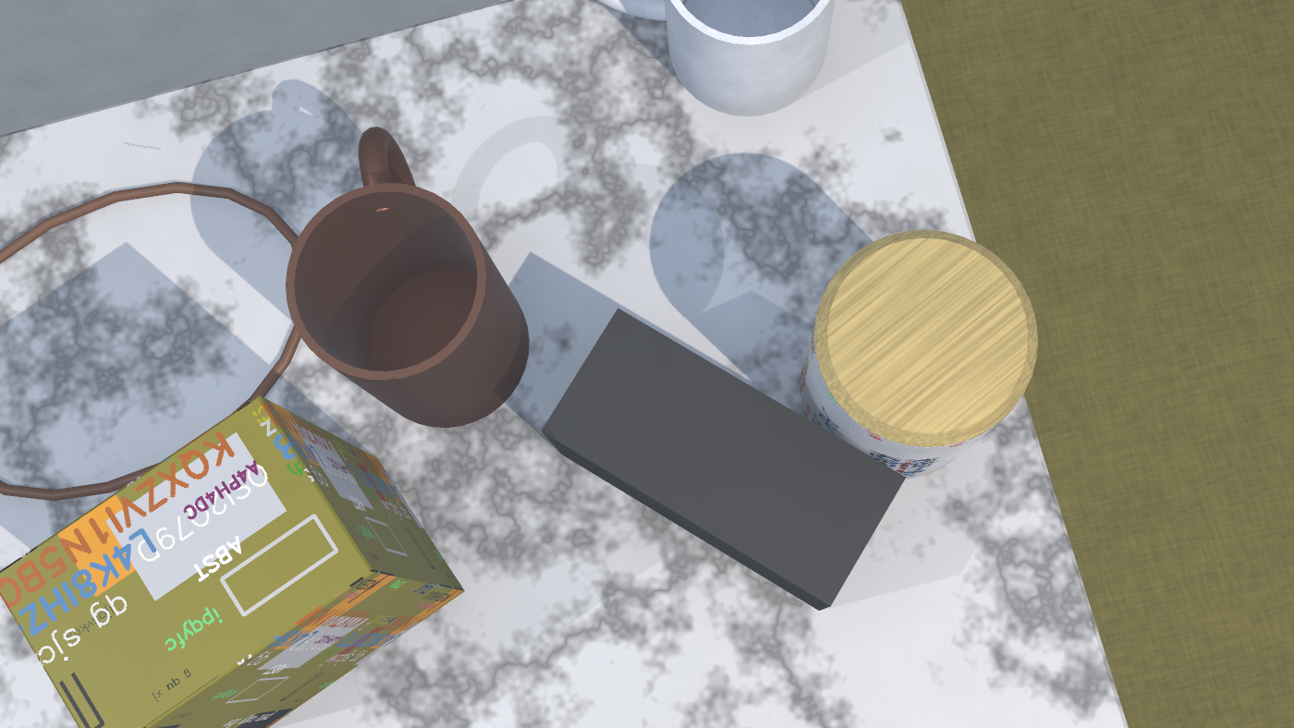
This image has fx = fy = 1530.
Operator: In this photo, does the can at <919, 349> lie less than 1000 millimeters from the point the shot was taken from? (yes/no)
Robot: yes
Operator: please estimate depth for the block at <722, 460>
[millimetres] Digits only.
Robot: 542
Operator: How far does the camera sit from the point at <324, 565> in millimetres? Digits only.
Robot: 452
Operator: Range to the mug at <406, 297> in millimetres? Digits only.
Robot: 627
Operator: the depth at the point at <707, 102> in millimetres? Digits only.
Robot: 634
